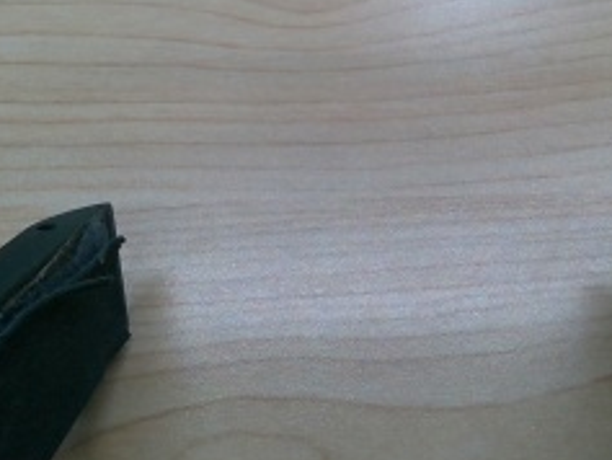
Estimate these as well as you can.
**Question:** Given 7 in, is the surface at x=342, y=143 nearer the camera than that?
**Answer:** Yes.

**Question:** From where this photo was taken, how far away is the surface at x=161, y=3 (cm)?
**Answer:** 13.0 cm.

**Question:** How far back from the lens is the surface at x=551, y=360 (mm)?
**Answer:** 93 mm.

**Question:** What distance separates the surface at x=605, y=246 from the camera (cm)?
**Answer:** 10.1 cm.

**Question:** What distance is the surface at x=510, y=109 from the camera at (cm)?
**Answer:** 11.4 cm.

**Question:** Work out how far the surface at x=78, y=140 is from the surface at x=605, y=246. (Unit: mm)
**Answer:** 105 mm.

